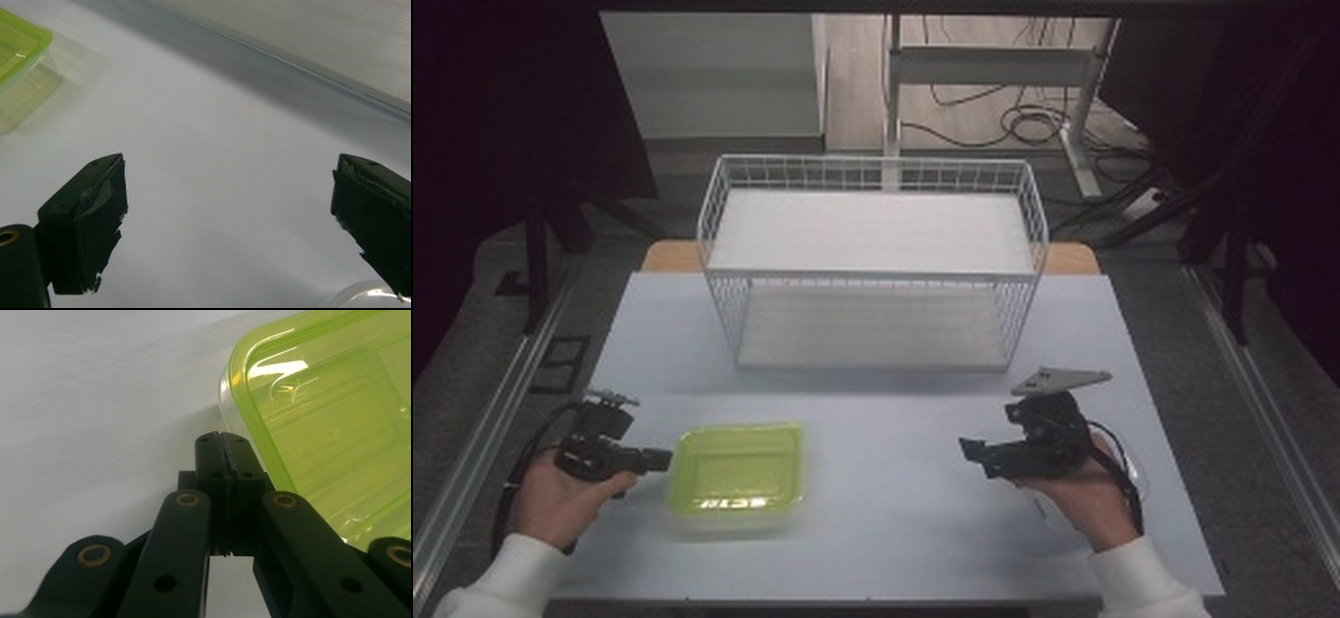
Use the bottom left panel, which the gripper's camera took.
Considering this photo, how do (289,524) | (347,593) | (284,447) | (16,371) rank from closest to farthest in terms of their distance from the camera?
(347,593) → (289,524) → (16,371) → (284,447)

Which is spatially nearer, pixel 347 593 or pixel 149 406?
pixel 347 593

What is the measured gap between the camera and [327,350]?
0.581 feet

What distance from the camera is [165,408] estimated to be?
0.14 m

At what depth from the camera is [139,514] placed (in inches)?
5.16

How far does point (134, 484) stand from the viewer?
13.2 cm

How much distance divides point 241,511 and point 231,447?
2.9 centimetres

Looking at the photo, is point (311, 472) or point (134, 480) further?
point (311, 472)

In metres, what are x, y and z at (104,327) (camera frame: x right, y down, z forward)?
(-0.049, -0.066, 0.137)

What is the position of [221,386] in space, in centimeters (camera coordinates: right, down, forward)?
(0.8, -4.0, 14.8)

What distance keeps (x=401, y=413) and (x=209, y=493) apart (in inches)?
6.69

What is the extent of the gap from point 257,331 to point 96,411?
0.329ft

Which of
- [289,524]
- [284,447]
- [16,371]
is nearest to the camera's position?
[289,524]

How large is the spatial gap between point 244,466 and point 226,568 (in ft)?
0.22

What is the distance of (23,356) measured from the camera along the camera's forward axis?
0.12 m

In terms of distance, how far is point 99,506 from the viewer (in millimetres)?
126

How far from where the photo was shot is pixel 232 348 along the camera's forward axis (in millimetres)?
156

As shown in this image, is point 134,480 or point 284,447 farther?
point 284,447

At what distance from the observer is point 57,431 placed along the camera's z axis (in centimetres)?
12.5

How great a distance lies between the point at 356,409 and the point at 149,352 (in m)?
0.13

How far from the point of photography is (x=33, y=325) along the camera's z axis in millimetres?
127

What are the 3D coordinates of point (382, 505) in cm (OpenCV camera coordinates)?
(10.8, 2.5, 17.6)

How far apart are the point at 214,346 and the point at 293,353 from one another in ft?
0.16
